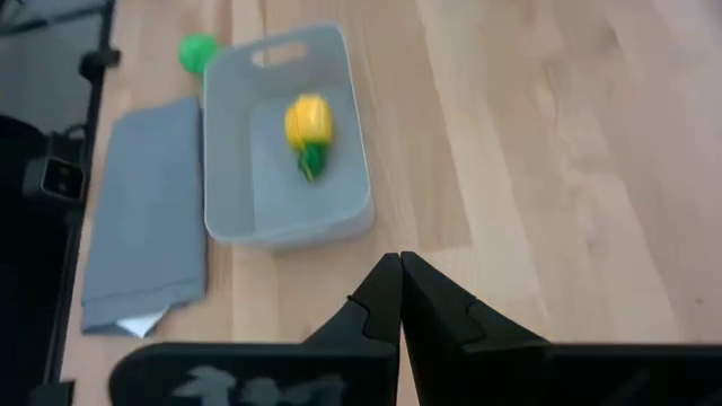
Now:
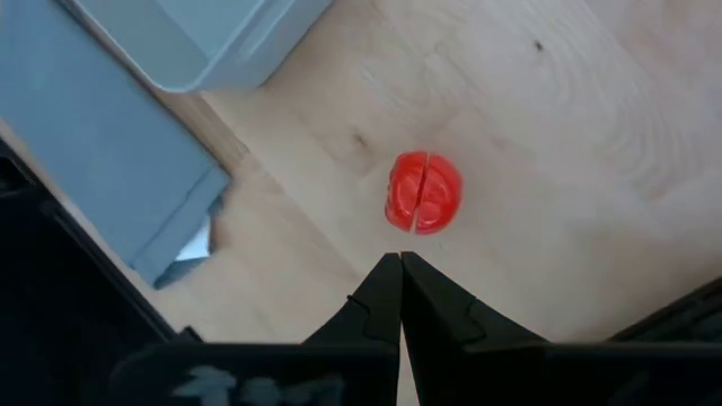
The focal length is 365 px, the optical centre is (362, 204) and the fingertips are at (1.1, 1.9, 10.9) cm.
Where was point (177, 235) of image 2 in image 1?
[136, 305]
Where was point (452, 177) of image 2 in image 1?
out of view
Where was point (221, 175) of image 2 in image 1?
[201, 289]
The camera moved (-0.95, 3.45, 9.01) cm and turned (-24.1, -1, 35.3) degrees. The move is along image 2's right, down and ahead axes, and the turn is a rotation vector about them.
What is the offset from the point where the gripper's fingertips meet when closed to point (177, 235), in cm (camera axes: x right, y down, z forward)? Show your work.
Match in image 1: (136, 305)
Lens distortion: small
With the camera's turn undone = (136, 305) rotated by (24.1, 1, -35.3) degrees = (211, 257)
Disparity in x = 211 − 177 = 34 px
Pixels from centre = 211 − 362 = -151 px
Depth = (focal length × move right − pixels from centre × move ahead) / disparity = (365 × (-0.95) − (-151) × 9.01) / 34 = (-346.75 − (-1360.51)) / 34 = 1013.76 / 34 = 29.8 cm
Right of the camera = (x − centre x) × depth / focal length = (177 − 362) × 29.8 / 365 = -15.1 cm
Down from the camera = (y − centre y) × depth / focal length = (235 − 204) × 29.8 / 365 = 2.5 cm
Offset = (right, down, depth) − fingertips = (-15.1, 2.5, 29.8) − (1.1, 1.9, 10.9) = (-16.2, 0.6, 18.9) cm
Between the fingers? no
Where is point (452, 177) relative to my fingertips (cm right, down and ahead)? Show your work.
Match in image 1: out of view, so can't triangulate
Depth by eye ≈ 23.2 cm
Right of the camera = (x − centre x) × depth / focal length = (452 − 362) × 23.2 / 365 = 5.7 cm
Down from the camera = (y − centre y) × depth / focal length = (177 − 204) × 23.2 / 365 = -1.7 cm
Offset = (right, down, depth) − fingertips = (5.7, -1.7, 23.2) − (1.1, 1.9, 10.9) = (4.6, -3.6, 12.3) cm
Between the fingers? no
